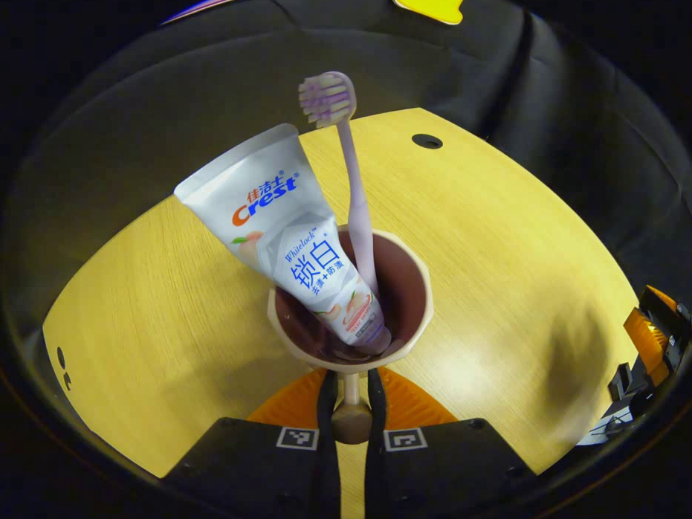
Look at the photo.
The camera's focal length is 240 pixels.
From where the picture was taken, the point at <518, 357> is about 19 centimeters away.
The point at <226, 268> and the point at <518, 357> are 34 centimeters apart.
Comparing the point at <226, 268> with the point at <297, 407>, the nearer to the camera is the point at <297, 407>.
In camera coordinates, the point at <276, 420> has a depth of 7 centimeters.
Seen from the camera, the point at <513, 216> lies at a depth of 29 centimeters.
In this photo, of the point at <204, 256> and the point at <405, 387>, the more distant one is the point at <204, 256>.
